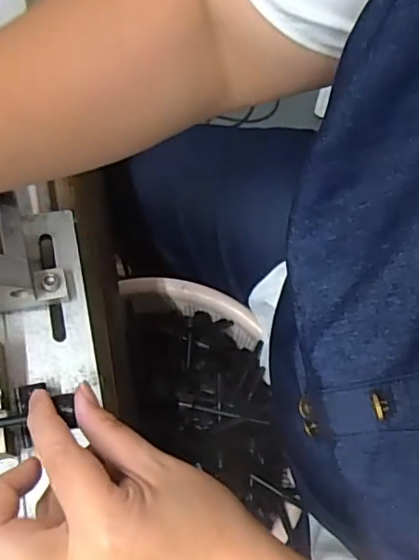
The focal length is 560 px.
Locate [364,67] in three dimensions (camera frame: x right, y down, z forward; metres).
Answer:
(0.057, -0.078, 0.213)

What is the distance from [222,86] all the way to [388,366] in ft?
0.570

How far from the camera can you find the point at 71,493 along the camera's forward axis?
0.792 ft

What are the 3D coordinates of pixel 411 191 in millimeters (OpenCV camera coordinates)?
(80, -35, 225)

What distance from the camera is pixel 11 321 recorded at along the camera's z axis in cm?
36.4

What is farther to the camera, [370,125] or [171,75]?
[171,75]

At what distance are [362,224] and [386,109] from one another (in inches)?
1.96

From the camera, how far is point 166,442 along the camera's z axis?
0.490 metres

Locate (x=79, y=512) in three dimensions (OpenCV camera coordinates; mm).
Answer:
(-56, 100, 237)

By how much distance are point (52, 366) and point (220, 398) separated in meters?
0.196

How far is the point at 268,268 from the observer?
0.552 metres

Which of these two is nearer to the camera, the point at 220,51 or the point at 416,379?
the point at 416,379

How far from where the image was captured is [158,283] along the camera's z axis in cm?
59.1

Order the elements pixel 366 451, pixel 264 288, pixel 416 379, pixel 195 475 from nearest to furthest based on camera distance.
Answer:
pixel 416 379 < pixel 366 451 < pixel 195 475 < pixel 264 288

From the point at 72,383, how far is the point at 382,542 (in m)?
0.206

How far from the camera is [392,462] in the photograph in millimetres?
234

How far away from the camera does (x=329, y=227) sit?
262 millimetres

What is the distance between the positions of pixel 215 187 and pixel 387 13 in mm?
363

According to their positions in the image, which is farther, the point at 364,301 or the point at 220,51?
the point at 220,51

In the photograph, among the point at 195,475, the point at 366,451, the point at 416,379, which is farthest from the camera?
the point at 195,475

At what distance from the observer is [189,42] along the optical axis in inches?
11.26

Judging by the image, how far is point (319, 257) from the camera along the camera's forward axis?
266 mm

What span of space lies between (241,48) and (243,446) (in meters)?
0.343
